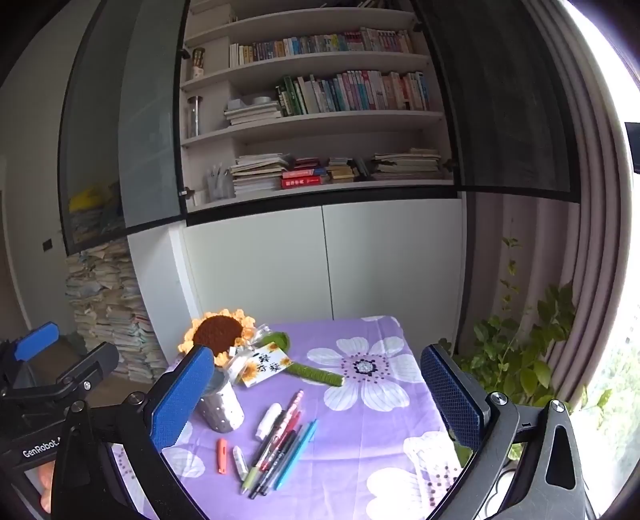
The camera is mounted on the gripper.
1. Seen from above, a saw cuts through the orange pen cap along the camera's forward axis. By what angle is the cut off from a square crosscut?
79 degrees
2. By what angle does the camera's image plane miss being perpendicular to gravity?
75 degrees
